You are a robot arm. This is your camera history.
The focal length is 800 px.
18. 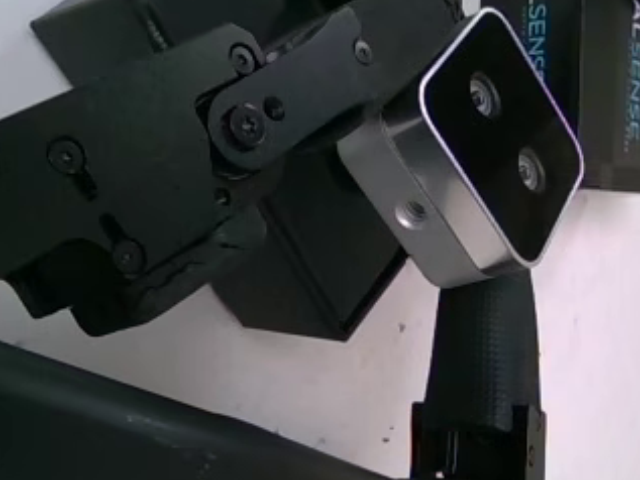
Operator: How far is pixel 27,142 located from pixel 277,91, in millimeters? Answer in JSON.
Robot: {"value_mm": 32}
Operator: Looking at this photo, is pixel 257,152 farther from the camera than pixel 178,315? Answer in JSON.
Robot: {"value": false}
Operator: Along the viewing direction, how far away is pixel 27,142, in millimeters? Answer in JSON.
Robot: {"value_mm": 79}
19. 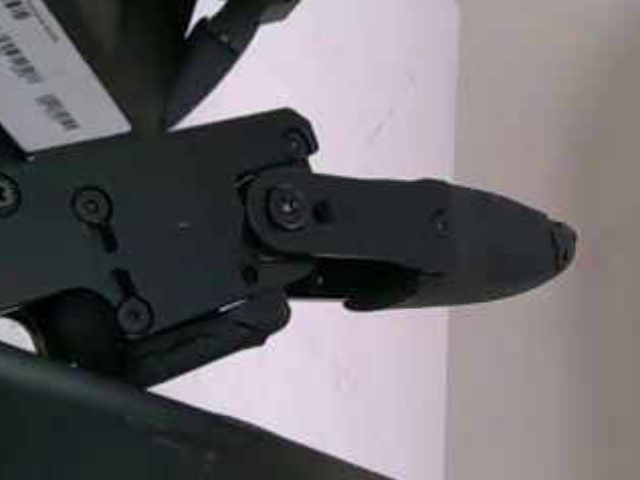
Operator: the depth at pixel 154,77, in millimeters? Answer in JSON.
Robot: {"value_mm": 274}
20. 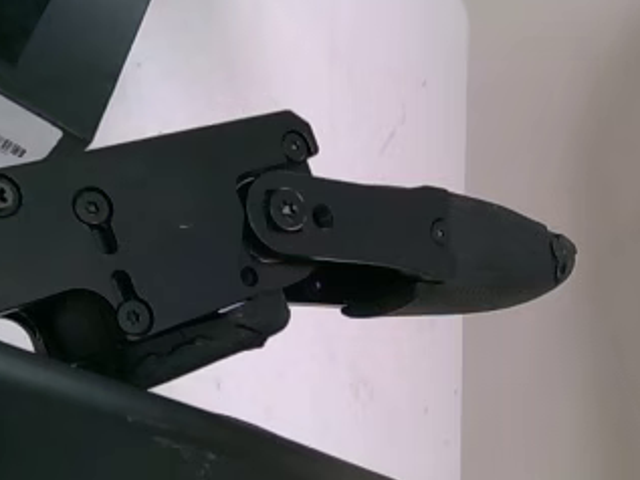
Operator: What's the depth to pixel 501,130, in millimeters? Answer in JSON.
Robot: {"value_mm": 875}
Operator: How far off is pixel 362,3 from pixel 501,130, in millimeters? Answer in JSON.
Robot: {"value_mm": 271}
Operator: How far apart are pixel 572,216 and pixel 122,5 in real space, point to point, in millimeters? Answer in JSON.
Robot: {"value_mm": 606}
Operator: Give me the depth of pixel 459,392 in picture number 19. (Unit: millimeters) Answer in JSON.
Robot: {"value_mm": 726}
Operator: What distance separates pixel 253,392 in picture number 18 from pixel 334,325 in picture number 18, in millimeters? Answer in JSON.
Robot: {"value_mm": 42}
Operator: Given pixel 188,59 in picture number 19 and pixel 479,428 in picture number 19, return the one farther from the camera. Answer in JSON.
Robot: {"value": "pixel 479,428 in picture number 19"}
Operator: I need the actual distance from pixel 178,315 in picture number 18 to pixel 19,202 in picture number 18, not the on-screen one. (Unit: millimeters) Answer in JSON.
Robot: {"value_mm": 125}
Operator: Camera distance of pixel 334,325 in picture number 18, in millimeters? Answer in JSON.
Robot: {"value_mm": 189}
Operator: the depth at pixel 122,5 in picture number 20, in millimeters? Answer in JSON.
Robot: {"value_mm": 263}
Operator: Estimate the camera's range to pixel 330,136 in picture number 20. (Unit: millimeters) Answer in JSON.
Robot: {"value_mm": 575}
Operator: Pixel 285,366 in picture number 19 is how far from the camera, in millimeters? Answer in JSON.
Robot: {"value_mm": 473}
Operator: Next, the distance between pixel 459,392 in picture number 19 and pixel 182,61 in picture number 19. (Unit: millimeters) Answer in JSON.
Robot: {"value_mm": 513}
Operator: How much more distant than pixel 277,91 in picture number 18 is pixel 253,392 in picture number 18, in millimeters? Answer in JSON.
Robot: {"value_mm": 119}
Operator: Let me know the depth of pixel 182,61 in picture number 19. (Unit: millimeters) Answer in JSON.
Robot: {"value_mm": 292}
